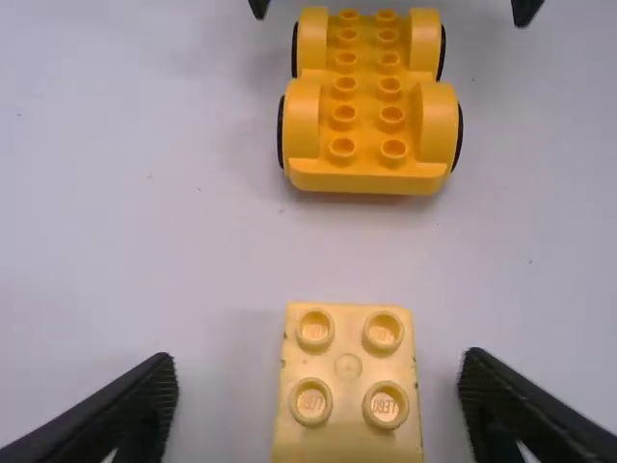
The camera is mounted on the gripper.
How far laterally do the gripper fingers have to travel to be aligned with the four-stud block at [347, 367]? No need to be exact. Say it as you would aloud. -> right by six millimetres
